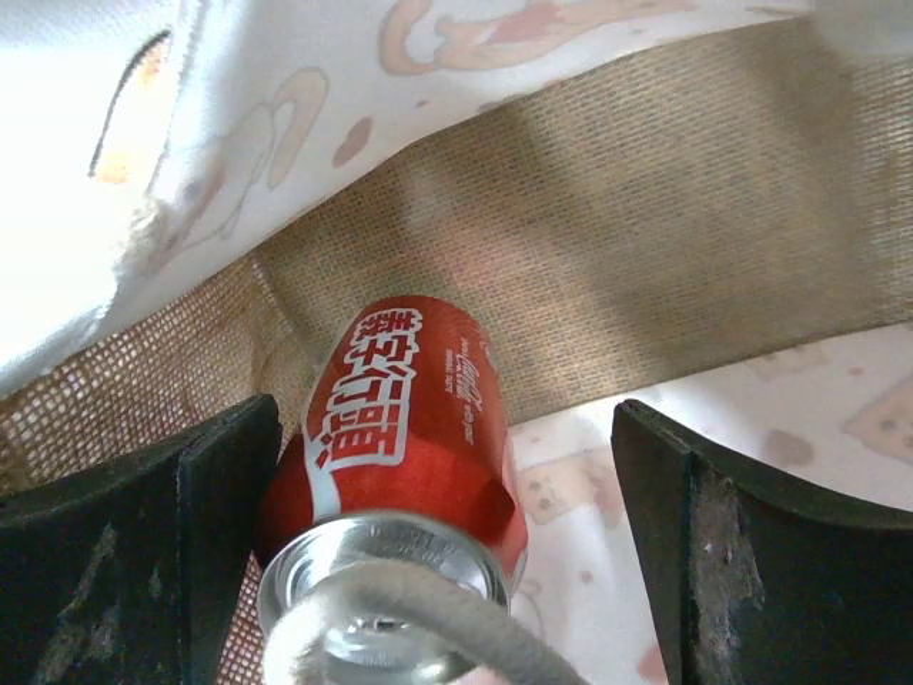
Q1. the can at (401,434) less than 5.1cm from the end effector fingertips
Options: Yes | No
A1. Yes

